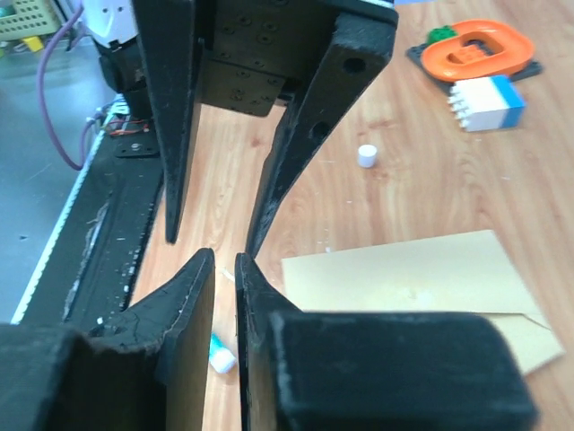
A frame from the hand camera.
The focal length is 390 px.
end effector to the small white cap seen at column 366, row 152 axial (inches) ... 11
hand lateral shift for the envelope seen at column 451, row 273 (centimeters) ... 21 to the right
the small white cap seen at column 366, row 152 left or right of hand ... right
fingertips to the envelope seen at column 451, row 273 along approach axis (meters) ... 0.11
